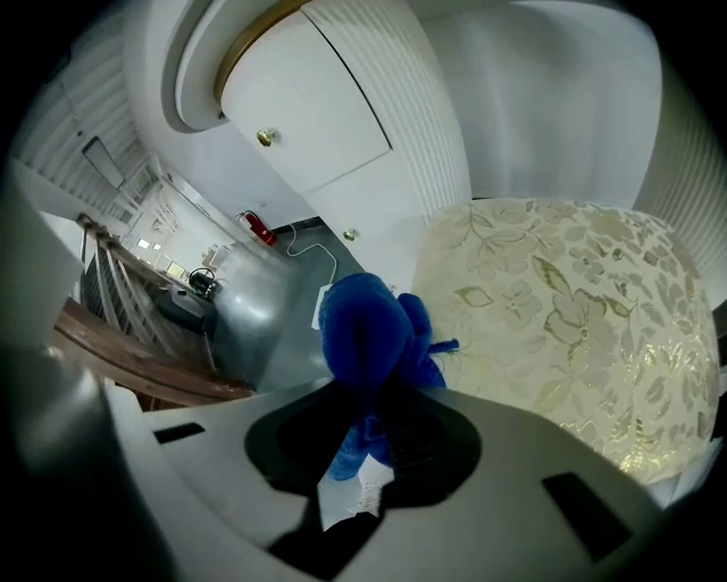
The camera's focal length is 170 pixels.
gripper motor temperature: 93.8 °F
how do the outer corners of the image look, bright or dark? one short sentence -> The outer corners are dark.
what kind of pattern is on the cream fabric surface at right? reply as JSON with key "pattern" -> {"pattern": "floral"}
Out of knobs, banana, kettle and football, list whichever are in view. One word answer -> Knobs
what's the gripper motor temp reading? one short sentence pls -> The gripper motor temperature reads 93.8 °F.
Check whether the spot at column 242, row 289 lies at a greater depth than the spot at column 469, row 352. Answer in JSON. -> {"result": true}
